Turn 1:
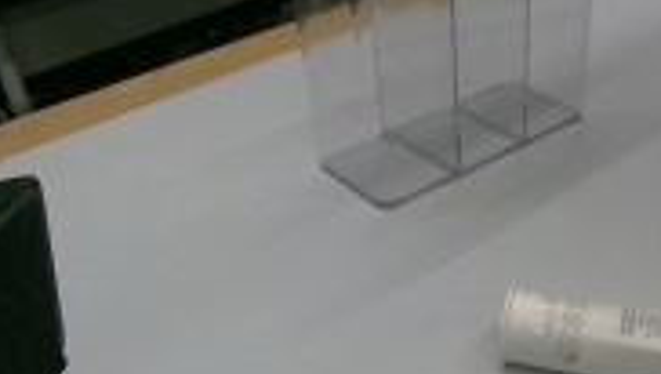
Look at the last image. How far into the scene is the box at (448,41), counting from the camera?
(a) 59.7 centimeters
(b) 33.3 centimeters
b
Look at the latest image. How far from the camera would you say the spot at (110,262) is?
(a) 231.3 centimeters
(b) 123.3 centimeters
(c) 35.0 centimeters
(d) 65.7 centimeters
c
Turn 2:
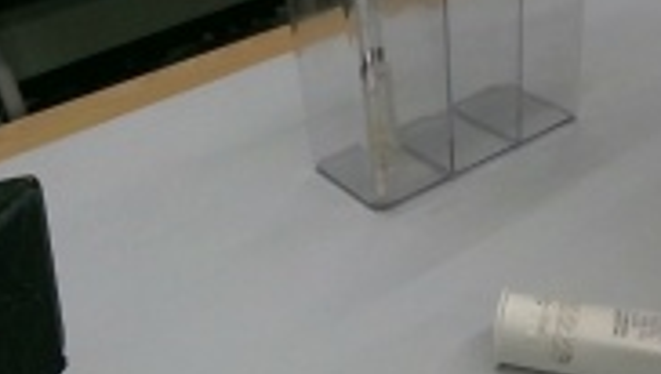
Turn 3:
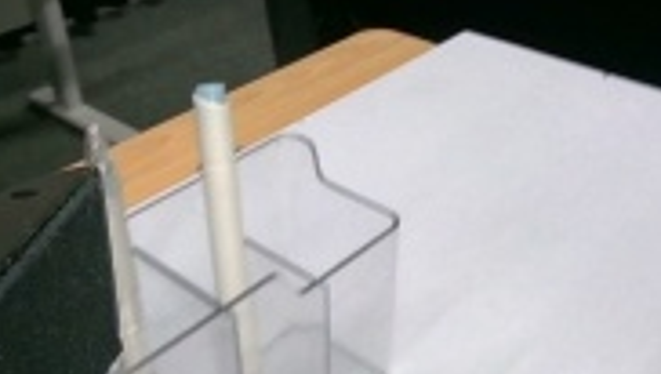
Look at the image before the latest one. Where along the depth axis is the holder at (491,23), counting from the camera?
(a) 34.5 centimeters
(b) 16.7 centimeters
a
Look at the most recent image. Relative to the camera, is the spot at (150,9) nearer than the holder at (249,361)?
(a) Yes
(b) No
b
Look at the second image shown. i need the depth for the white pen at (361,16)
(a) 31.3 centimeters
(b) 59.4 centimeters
a
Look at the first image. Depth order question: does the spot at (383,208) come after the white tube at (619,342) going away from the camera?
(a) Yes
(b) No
a
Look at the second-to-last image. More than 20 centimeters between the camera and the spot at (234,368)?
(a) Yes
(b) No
a
